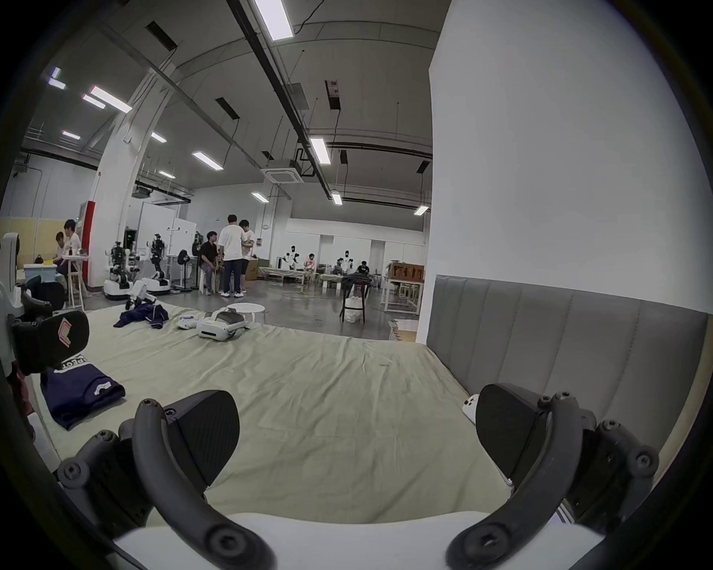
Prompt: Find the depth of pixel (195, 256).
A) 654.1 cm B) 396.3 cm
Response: B) 396.3 cm

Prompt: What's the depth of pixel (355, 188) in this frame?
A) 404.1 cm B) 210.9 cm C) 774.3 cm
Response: C) 774.3 cm

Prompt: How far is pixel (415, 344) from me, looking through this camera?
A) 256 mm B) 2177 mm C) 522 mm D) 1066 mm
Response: D) 1066 mm

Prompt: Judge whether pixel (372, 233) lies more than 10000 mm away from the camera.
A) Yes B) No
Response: B) No

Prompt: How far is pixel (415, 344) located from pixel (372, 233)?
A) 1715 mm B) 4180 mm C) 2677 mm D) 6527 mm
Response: D) 6527 mm

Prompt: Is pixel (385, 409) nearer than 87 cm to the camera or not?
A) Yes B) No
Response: A) Yes

